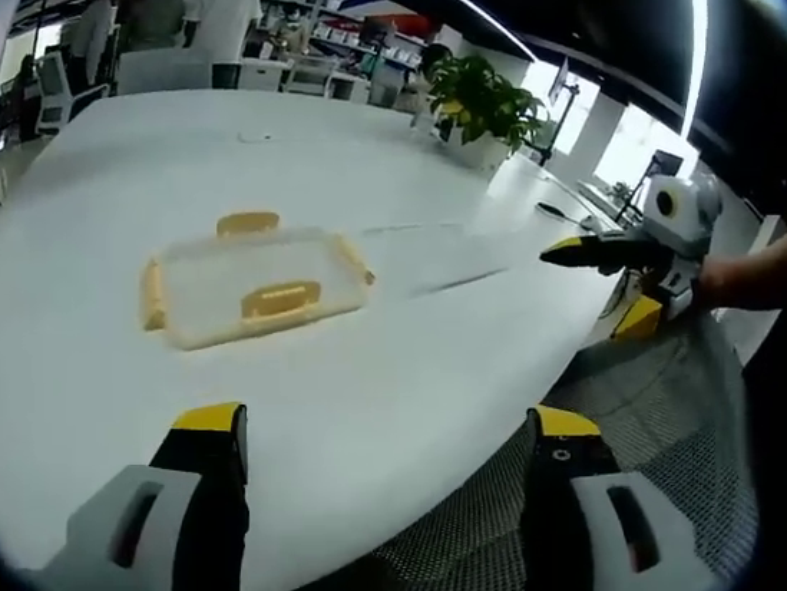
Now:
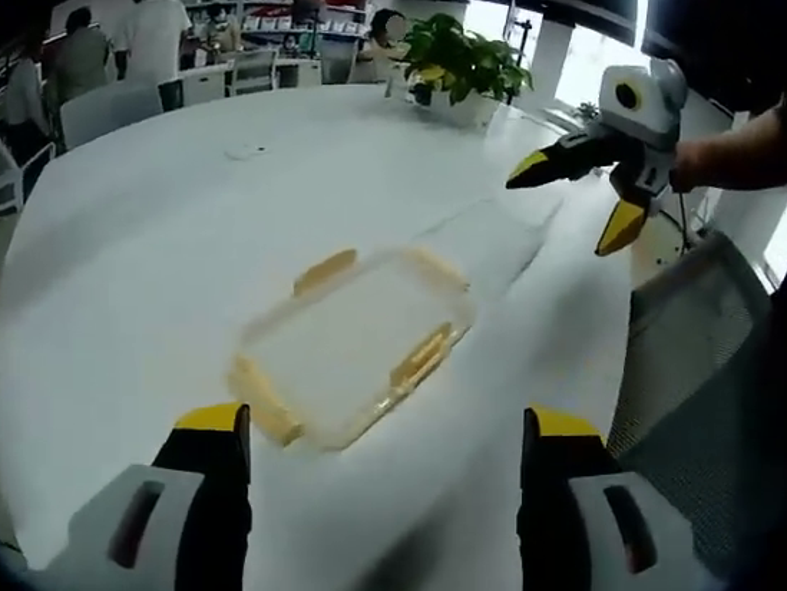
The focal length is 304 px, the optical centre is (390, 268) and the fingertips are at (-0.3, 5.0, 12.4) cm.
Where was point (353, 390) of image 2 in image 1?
[219, 314]
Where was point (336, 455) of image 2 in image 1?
[179, 352]
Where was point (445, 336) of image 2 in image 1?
[310, 295]
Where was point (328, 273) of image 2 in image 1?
[252, 228]
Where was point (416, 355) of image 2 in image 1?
[267, 293]
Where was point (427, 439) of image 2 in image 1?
[256, 373]
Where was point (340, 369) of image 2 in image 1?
[219, 296]
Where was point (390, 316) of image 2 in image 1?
[285, 275]
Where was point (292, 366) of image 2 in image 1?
[186, 281]
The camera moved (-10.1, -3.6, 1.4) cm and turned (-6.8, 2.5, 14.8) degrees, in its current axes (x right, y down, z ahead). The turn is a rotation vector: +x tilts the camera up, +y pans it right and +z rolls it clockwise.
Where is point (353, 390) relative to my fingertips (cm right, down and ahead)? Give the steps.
Match in image 1: (219, 314)
Lens distortion: too large to triangulate
Depth ≈ 18.4 cm
Right of the camera ≈ -2.4 cm
Down from the camera ≈ 7.9 cm
Offset = (right, down, depth) - fingertips = (-2.4, 7.9, 18.4) - (-0.3, 5.0, 12.4) = (-2.1, 2.9, 6.0) cm
Between the fingers? no
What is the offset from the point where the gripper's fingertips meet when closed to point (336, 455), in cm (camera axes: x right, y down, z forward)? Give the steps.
Match in image 1: (179, 352)
Lens distortion: too large to triangulate
Depth ≈ 15.0 cm
Right of the camera ≈ -3.1 cm
Down from the camera ≈ 10.8 cm
Offset = (right, down, depth) - fingertips = (-3.1, 10.8, 15.0) - (-0.3, 5.0, 12.4) = (-2.8, 5.8, 2.6) cm
Between the fingers? no
